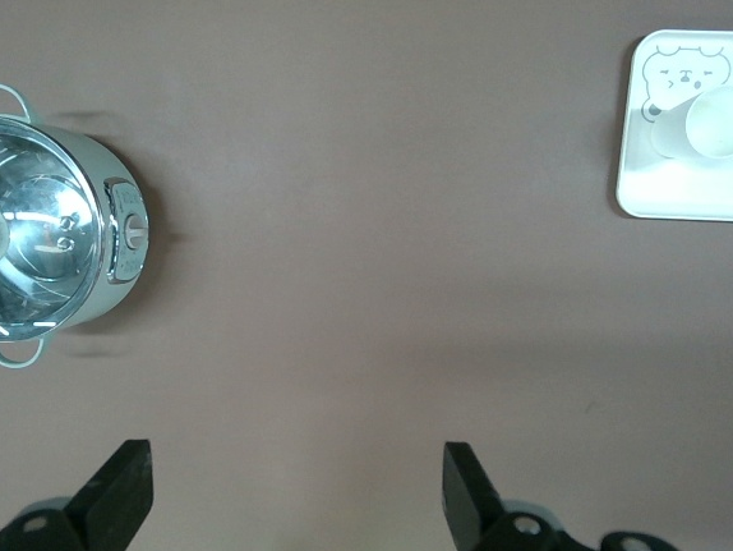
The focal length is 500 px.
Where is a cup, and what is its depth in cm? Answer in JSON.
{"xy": [695, 129], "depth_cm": 53.7}
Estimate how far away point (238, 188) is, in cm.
63.9
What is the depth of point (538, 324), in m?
0.645
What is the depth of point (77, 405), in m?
0.690
